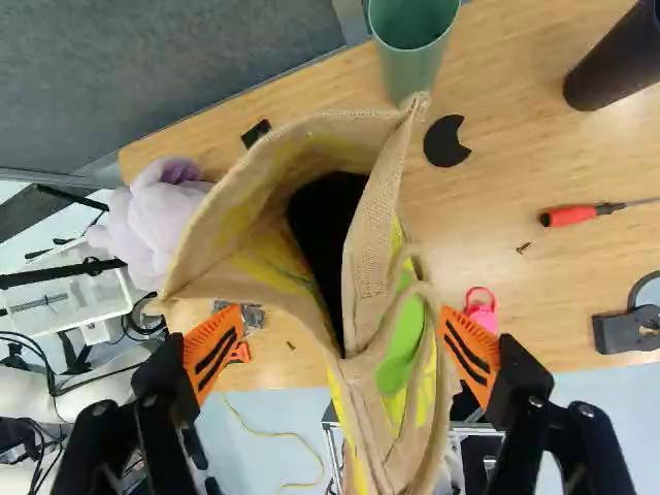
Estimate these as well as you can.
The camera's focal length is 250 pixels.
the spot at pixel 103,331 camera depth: 81.7 cm
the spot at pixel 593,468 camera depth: 7.8 cm
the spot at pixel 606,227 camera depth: 36.1 cm
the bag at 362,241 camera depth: 15.1 cm
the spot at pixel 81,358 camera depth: 164.5 cm
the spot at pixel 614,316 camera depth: 36.8 cm
